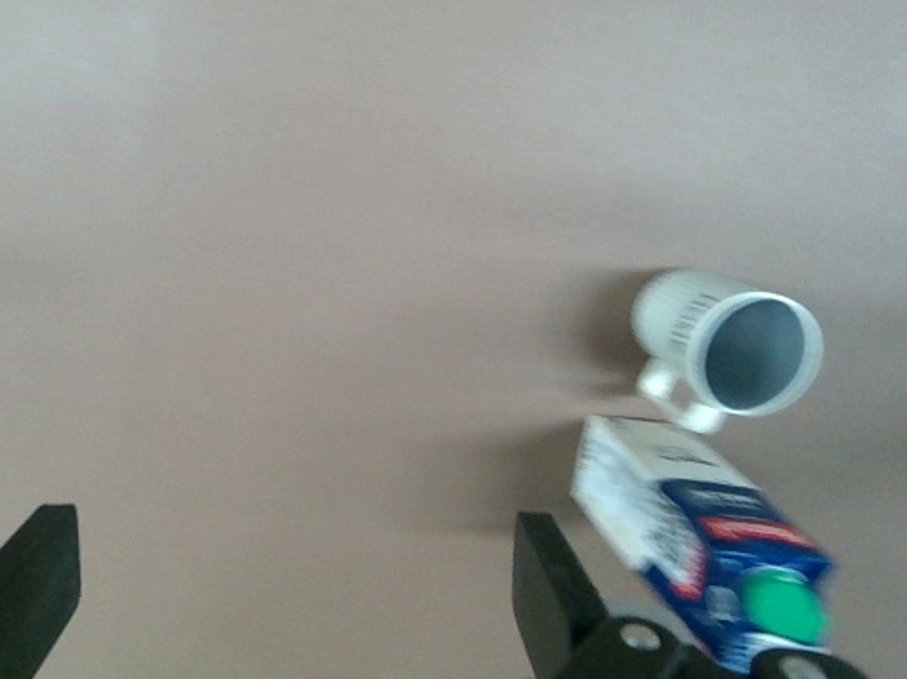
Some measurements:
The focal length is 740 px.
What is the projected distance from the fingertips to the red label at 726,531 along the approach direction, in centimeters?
The red label at 726,531 is 25.3 centimeters ahead.

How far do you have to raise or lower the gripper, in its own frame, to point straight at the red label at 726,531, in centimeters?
The gripper should go 11.0 centimeters down.

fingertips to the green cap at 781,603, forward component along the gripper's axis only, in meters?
Still 0.214 meters.

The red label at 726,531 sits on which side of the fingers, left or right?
Pretty sure it's right.

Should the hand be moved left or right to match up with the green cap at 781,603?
I'm going with right.

